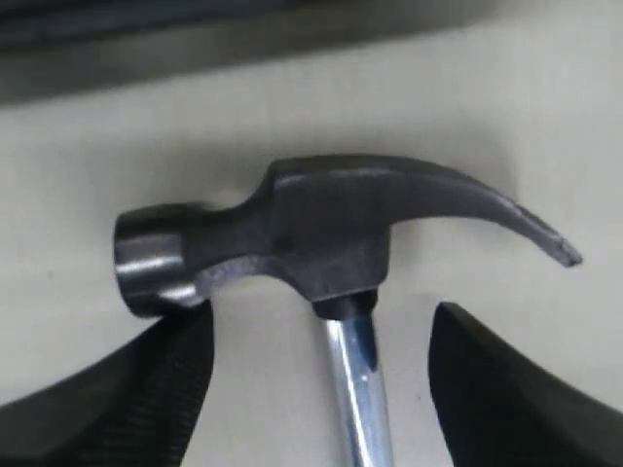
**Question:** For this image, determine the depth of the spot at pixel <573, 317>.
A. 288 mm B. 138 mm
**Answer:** B

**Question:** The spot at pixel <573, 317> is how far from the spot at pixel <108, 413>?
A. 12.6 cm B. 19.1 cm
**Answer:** A

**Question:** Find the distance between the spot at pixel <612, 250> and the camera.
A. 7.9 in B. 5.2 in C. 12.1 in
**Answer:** B

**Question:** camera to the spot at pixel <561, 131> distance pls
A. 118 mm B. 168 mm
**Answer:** A

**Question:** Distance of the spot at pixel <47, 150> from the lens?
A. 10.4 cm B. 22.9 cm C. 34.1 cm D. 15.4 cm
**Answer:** A

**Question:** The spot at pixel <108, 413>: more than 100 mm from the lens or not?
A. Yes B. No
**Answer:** B

